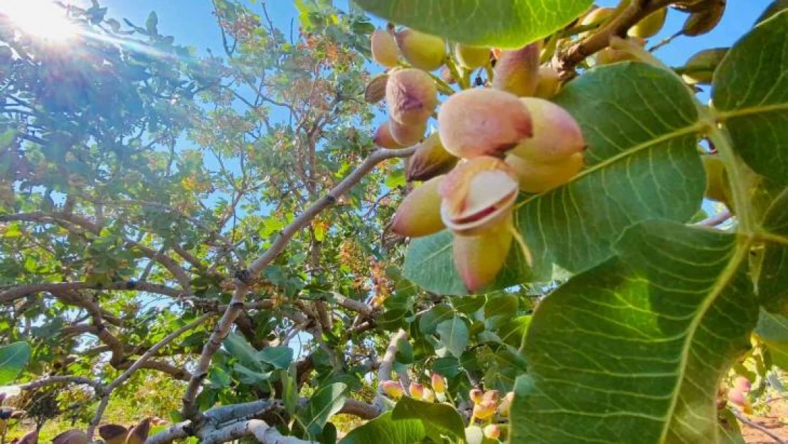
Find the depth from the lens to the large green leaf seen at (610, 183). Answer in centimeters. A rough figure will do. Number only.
21
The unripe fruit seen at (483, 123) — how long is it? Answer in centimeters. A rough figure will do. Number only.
2
